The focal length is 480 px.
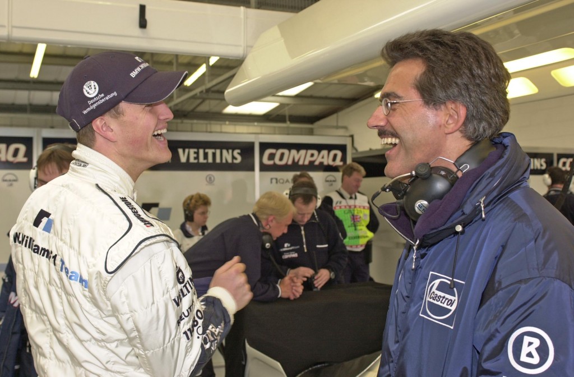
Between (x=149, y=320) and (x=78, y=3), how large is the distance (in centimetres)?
192

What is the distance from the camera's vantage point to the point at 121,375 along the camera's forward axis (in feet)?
3.44

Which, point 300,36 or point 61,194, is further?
point 300,36

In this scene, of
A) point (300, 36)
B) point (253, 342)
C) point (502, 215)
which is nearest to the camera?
point (502, 215)

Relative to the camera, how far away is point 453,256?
0.96 meters

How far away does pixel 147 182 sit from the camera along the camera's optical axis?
5.00 m

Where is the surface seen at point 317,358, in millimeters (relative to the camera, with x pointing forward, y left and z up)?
(2469, -158, -877)

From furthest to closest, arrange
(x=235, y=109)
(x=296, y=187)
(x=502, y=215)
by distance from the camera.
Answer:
(x=235, y=109) > (x=296, y=187) > (x=502, y=215)

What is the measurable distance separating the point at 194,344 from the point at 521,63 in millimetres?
1893

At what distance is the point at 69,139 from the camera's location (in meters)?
4.71

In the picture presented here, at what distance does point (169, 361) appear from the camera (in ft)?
3.44

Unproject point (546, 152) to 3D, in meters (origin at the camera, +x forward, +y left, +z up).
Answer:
(5.64, -3.05, 0.42)

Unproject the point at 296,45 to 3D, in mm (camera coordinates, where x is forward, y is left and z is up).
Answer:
(2107, -43, 628)

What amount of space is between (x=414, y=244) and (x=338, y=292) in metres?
1.93

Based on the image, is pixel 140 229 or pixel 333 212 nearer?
pixel 140 229

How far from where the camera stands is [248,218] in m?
2.90

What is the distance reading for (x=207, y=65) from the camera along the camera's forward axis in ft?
21.9

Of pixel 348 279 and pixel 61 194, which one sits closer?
pixel 61 194

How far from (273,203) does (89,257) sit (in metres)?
2.07

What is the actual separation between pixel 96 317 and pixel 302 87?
800cm

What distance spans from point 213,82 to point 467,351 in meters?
7.78

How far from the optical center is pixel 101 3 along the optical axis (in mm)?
2361

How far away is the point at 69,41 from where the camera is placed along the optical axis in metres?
2.34
